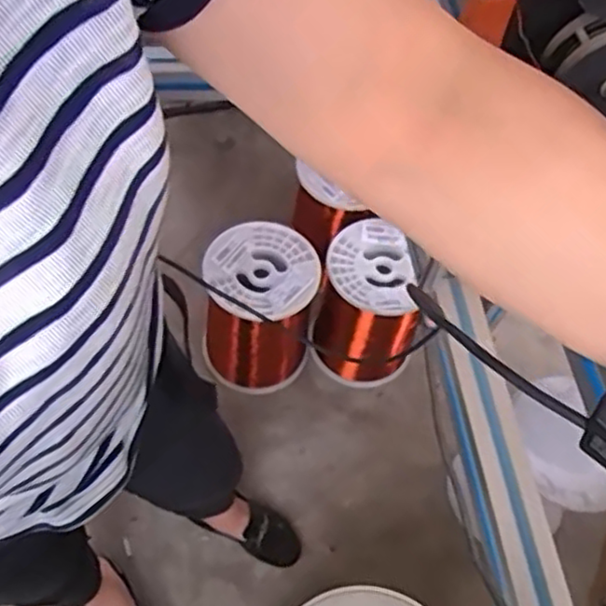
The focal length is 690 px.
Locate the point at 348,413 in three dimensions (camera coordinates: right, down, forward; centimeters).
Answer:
(9.5, 23.2, 143.6)

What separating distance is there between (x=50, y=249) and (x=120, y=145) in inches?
1.81

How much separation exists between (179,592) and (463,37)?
1.173m

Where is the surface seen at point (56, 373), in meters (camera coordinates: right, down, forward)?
(-0.095, 0.027, 0.262)

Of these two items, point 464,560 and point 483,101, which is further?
point 464,560

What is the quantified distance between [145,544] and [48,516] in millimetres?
912

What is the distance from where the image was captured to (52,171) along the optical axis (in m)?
0.223

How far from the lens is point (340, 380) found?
147.8 cm

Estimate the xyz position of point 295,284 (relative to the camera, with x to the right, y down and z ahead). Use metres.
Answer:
(-0.015, -0.033, 1.249)

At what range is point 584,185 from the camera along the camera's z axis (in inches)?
9.90

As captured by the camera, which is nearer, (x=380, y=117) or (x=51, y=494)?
(x=380, y=117)

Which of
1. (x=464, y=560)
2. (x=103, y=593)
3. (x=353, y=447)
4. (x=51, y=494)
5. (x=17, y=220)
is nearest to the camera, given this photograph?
(x=17, y=220)

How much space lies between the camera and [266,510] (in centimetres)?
129.4

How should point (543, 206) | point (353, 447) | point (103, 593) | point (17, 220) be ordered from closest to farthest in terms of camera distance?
1. point (17, 220)
2. point (543, 206)
3. point (103, 593)
4. point (353, 447)

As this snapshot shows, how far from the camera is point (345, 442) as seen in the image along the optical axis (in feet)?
4.614

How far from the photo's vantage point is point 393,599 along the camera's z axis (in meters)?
0.889

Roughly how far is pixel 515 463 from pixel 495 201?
351mm

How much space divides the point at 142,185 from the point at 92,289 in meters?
0.046

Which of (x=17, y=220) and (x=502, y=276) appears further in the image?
(x=502, y=276)

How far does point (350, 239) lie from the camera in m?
1.311

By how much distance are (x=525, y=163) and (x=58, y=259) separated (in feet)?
0.561

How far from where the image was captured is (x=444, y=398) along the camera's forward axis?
0.614 metres

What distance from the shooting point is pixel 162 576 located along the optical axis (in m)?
1.237
